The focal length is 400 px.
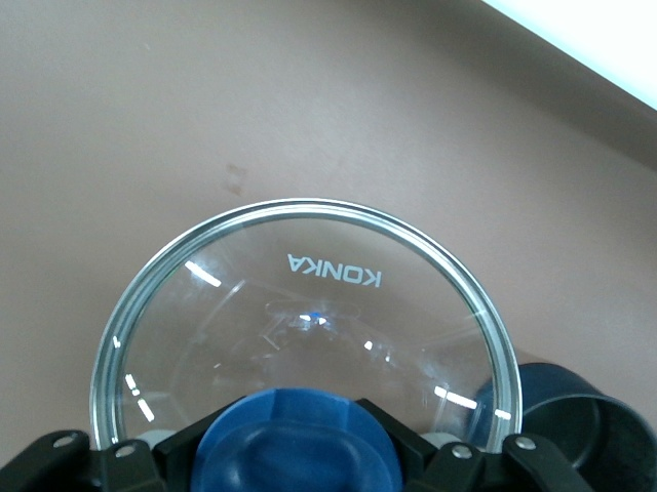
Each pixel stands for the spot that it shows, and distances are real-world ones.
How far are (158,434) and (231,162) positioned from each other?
0.341 metres

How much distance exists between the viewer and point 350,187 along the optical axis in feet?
1.388

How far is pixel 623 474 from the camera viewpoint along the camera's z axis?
40.0cm

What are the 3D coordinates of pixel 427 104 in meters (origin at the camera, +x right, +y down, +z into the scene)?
(0.099, -0.151, 0.409)

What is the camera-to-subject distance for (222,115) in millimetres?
413

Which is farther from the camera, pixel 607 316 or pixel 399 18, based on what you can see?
pixel 607 316

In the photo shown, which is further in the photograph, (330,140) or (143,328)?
(330,140)

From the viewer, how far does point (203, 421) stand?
121 millimetres

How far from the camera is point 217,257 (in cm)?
18.7

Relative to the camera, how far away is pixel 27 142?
1.379ft

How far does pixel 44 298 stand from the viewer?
44.6 cm

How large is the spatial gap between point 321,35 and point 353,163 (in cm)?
13.2

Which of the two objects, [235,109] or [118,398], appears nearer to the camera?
[118,398]

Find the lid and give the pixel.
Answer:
[309, 297]

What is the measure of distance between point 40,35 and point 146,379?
0.418m

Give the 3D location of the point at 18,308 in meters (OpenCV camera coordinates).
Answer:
(-0.356, 0.066, 0.448)

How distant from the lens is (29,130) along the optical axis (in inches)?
16.47

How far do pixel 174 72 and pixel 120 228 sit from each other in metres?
0.175
